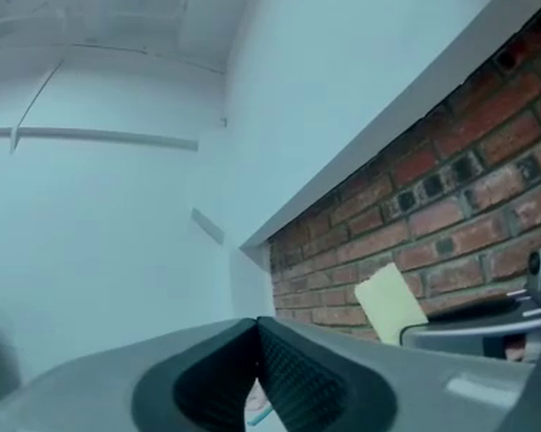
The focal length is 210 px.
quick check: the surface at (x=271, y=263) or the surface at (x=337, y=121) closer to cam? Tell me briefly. The surface at (x=337, y=121) is the nearer one.
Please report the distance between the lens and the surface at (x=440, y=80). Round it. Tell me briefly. The surface at (x=440, y=80) sits about 11 inches away.
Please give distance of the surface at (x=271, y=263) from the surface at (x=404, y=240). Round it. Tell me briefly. Roughly 28 inches.
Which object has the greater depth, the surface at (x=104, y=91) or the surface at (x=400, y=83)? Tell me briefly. That's the surface at (x=104, y=91).
